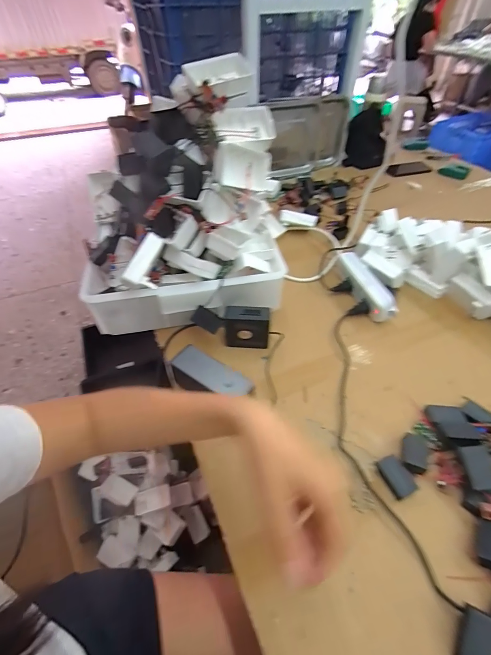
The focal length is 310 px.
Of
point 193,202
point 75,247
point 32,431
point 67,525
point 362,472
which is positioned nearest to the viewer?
point 32,431

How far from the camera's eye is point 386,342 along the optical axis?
1.827 ft

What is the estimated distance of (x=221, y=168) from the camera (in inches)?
18.95

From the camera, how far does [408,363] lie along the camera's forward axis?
533 millimetres

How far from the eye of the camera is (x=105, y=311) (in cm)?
50.9

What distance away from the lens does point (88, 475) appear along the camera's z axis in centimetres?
88.8

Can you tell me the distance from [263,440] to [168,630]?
1.212ft

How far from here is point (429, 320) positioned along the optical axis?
597mm

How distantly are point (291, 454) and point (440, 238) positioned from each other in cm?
52.5

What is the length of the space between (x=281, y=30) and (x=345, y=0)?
0.602 feet

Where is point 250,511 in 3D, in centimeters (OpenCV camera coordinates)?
(0.5, 21.6, 36.9)

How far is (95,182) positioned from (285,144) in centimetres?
71.5

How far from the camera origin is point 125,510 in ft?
2.69

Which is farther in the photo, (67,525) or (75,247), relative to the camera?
(75,247)

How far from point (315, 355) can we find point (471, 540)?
0.30 meters

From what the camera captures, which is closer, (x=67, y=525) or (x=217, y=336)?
(x=217, y=336)

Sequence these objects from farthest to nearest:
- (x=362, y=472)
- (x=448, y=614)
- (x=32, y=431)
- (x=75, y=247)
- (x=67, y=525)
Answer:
(x=75, y=247) → (x=67, y=525) → (x=362, y=472) → (x=448, y=614) → (x=32, y=431)

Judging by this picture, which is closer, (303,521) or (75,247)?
(303,521)

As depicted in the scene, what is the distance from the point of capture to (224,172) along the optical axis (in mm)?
494

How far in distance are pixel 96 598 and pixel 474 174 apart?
1.41 m

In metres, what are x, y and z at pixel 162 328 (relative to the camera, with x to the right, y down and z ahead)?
(-0.153, 0.002, 0.576)

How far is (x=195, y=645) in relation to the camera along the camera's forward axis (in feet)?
1.36

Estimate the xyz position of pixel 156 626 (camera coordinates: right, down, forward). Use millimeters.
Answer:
(-126, 421, 442)
